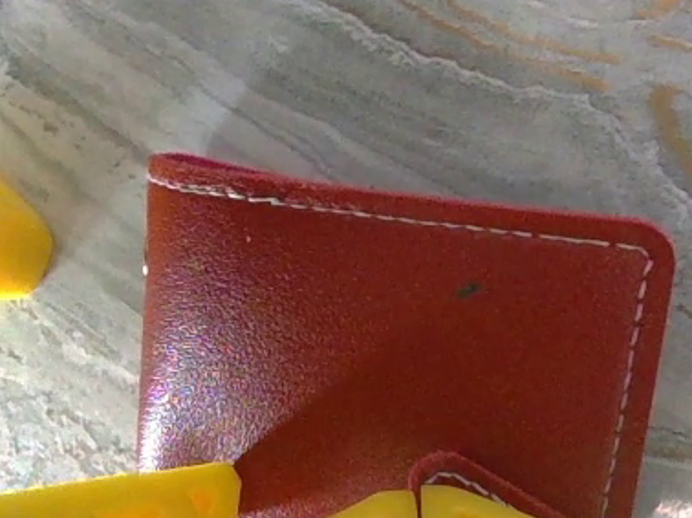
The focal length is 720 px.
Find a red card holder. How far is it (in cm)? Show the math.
Location: (343, 335)
Endpoints: (143, 342), (649, 415)
Apparent span = √((649 − 143)² + (415 − 342)²) = 511 px
Actual span ≈ 7.7 cm
Distance from the camera = focal length × actual span / apparent span = 720 × 7.7 / 511 = 10.8 cm
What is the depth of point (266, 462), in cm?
10.9
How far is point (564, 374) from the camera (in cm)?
9.3
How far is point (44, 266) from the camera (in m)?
0.13
